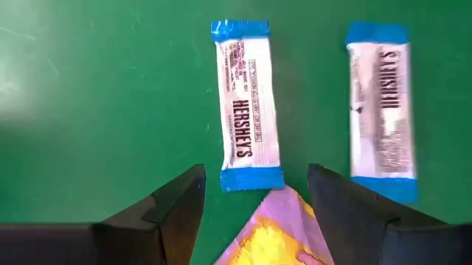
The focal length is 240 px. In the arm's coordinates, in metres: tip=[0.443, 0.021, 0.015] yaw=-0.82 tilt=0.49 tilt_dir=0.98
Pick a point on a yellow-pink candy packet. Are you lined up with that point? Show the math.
Yellow-pink candy packet: pixel (269, 235)
Going straight down, the gripper lands at: (260, 174)
Gap right in the image ≈ 0.005 m
Gap up in the image ≈ -0.032 m
Image right, in the arm's axes = (cos(yaw), sin(yaw)) = (cos(-0.82), sin(-0.82)) = (0.682, -0.731)
Image up, in the arm's axes = (-sin(yaw), cos(yaw)) = (0.731, 0.682)
Move = gap right × image right + gap up × image up = 0.005 × (0.682, -0.731) + (-0.032) × (0.731, 0.682) = (-0.020, -0.025) m
Goal = tip + move = (0.443, 0.021) + (-0.020, -0.025) = (0.423, -0.004) m
Length of the move = √((-0.020)² + (-0.025)²) = 0.032 m
Lined up (within 0.02 m)? 0.032 ≥ 0.02, so no
